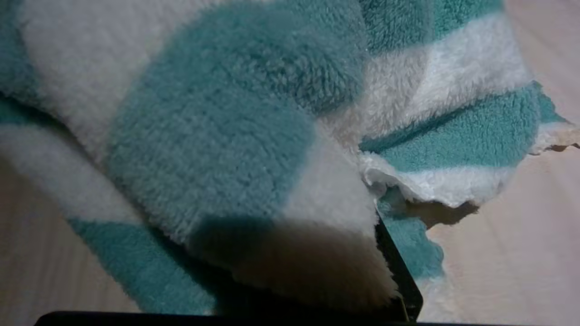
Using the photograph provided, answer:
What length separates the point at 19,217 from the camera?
143 mm

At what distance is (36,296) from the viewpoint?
12.4 centimetres

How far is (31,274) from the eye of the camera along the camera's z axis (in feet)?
0.42

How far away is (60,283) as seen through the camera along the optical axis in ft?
0.41

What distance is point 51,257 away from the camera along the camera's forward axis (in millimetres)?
132

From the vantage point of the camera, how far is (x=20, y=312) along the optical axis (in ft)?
0.40

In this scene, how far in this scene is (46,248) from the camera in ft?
0.44

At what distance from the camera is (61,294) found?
0.12 metres
